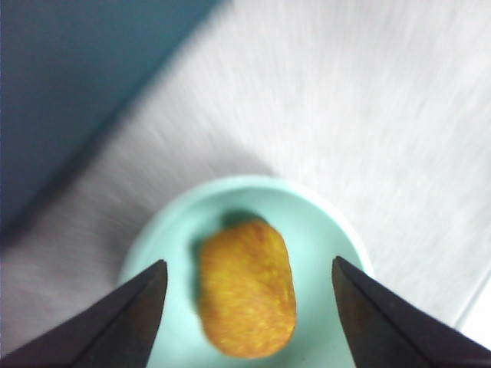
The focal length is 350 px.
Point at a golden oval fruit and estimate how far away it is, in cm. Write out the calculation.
Position in the image: (247, 298)
Opposite edges: (198, 296), (292, 282)
Size in pixels = √((292 - 198)² + (296 - 282)²) = 95 px
Actual size ≈ 5.0 cm
Depth = focal length · actual size / size in pixels = 350 · 5.0 / 95 = 18.4 cm
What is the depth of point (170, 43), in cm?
21.8
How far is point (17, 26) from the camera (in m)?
0.207
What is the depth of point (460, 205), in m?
0.242
